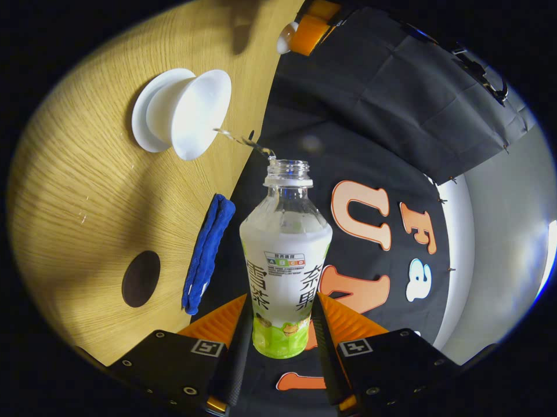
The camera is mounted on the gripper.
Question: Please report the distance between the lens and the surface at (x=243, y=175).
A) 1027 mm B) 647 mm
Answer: B) 647 mm

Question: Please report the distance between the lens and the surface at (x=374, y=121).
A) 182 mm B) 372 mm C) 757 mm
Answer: C) 757 mm

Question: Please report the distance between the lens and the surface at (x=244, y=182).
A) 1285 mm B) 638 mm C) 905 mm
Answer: B) 638 mm

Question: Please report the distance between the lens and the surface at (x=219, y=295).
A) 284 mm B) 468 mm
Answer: B) 468 mm

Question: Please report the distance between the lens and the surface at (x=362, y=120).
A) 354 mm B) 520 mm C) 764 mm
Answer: C) 764 mm

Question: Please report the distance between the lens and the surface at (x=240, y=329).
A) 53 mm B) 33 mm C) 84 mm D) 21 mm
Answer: C) 84 mm

